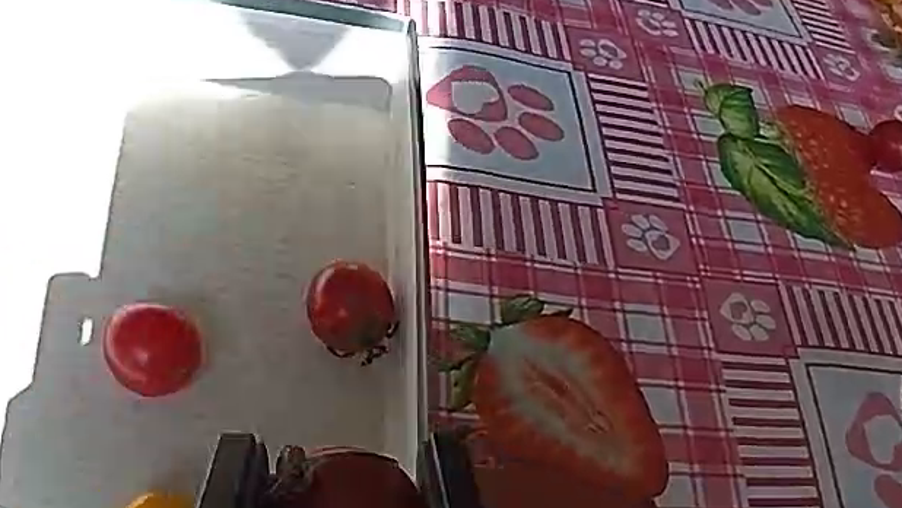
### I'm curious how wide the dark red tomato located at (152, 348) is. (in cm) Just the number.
2.3

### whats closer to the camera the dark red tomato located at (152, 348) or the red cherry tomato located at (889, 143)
dark red tomato

